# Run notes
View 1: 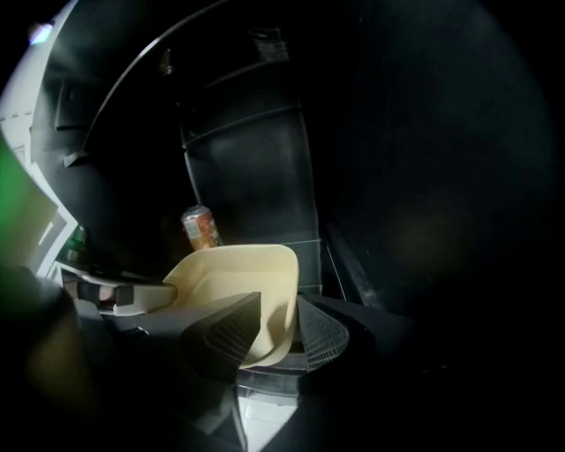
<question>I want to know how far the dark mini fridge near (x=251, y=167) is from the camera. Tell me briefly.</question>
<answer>32.8 centimeters, roughly.</answer>
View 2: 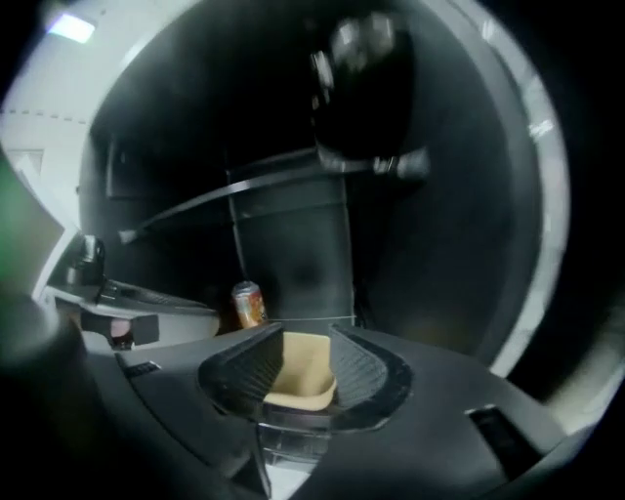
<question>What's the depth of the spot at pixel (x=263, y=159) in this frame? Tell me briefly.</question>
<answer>Estimated at 31.8 centimeters.</answer>
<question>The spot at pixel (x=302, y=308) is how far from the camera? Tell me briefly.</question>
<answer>Its depth is about 39.4 centimeters.</answer>
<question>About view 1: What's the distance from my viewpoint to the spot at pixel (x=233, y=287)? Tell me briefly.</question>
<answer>14.6 centimeters.</answer>
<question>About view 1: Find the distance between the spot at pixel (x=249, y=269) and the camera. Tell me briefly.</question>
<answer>Roughly 17.5 centimeters from the viewpoint.</answer>
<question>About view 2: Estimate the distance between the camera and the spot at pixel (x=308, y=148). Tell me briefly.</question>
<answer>About 30.1 centimeters.</answer>
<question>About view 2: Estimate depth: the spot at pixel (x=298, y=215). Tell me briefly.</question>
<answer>It's 34.6 centimeters away.</answer>
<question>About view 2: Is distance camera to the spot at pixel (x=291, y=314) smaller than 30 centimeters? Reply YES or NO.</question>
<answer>NO</answer>
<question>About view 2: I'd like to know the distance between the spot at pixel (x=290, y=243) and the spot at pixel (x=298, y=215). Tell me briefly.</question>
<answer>7.2 centimeters or so.</answer>
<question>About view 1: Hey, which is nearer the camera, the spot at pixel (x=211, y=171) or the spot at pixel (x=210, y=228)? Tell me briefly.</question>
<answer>The spot at pixel (x=210, y=228), I think.</answer>
